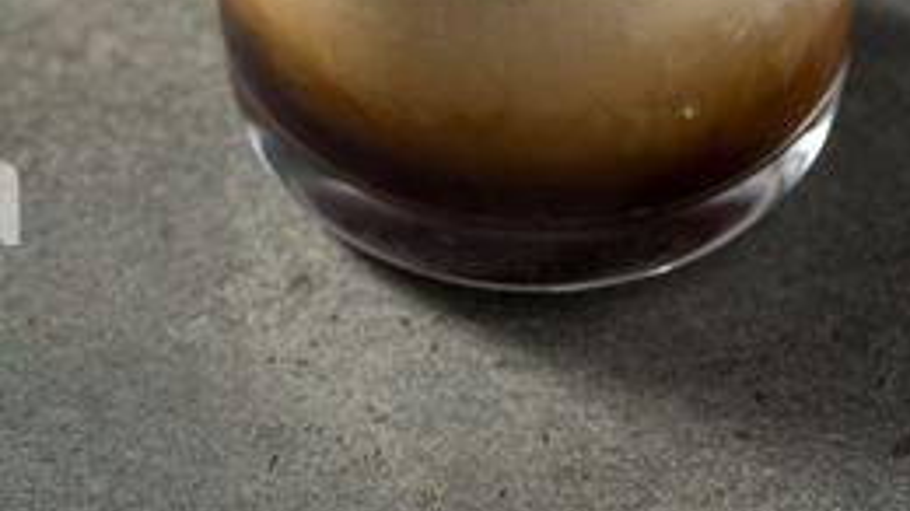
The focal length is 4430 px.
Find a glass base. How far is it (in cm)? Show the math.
Position in the image: (537, 239)
Endpoints: (306, 204), (803, 176)
Size in the image = sqrt((803 - 306)**2 + (204 - 176)**2) = 498 px
Physical size ~ 6.6 cm
Distance = focal length * physical size / size in the image = 4430 * 6.6 / 498 = 58.7 cm
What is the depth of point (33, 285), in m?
0.595
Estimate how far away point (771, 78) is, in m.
0.579
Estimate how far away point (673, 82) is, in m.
0.565
